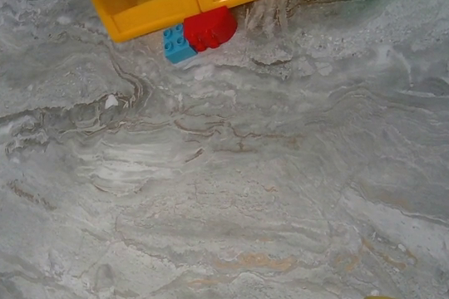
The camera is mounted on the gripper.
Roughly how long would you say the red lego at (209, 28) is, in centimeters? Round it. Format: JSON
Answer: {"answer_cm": 5}
